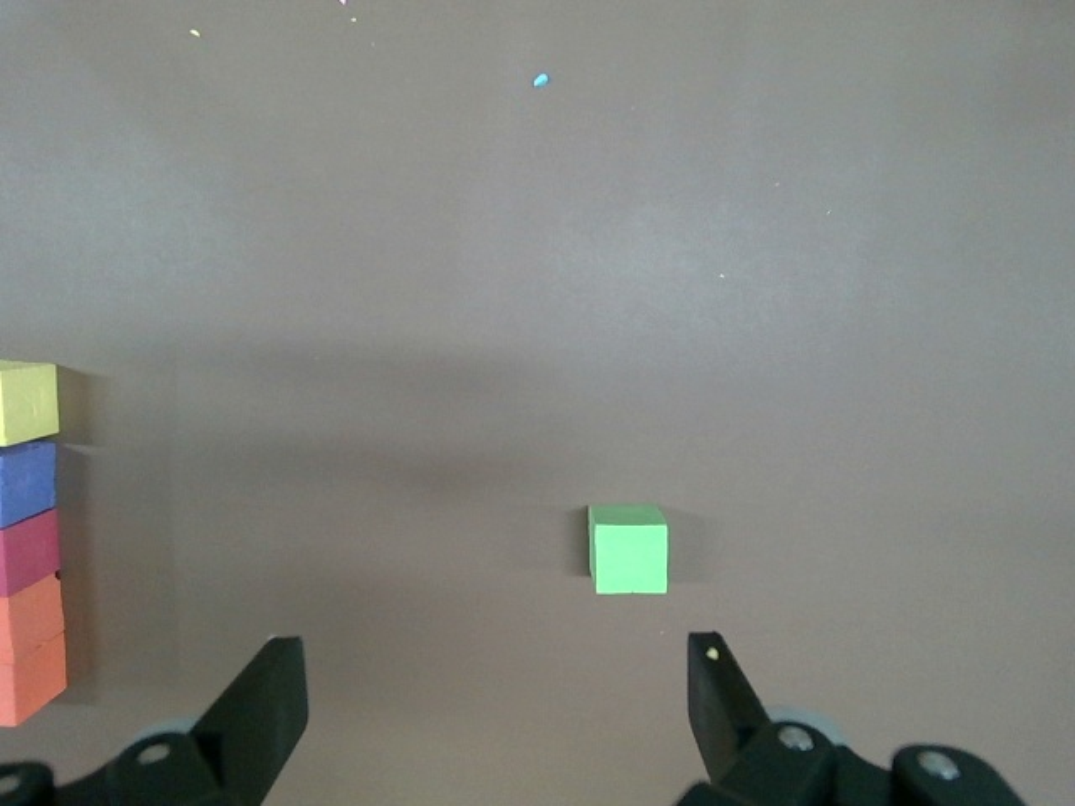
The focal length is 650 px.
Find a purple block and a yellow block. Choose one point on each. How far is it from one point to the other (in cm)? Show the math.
Purple block: at (27, 465), depth ≈ 55.9 cm
Yellow block: at (27, 385), depth ≈ 54.8 cm
Difference in the image plane ≈ 7.0 cm
Depth difference = 55.9 - 54.8 = 1.1 cm
Distance = √(difference in the image plane² + depth difference²) = √(7.0² + 1.1²) = 7.1 cm
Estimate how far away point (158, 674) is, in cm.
62.2
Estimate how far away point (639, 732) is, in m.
0.617
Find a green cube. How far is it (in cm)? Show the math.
Position in the image: (629, 536)
Edges: (628, 506), (628, 593)
Size in pixels = 593 - 506 = 87 px
Actual size ≈ 7.4 cm
Depth = focal length · actual size / size in pixels = 650 · 7.4 / 87 = 55.3 cm
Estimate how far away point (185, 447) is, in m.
0.588
